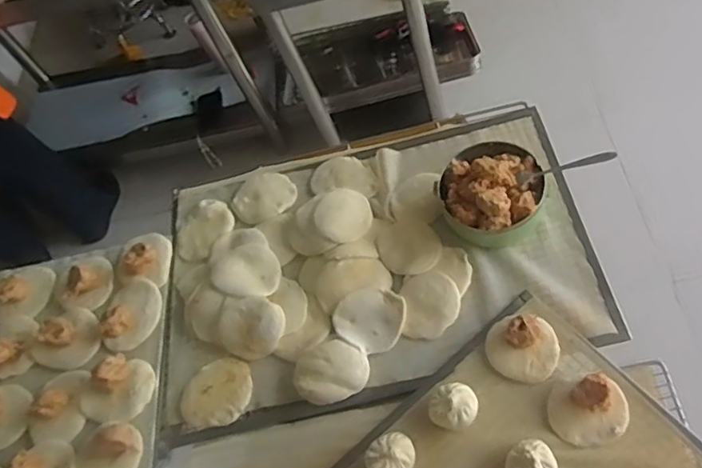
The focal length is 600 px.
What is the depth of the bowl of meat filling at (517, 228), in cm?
82.6
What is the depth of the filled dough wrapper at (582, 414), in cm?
67.3
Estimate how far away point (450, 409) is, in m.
0.680
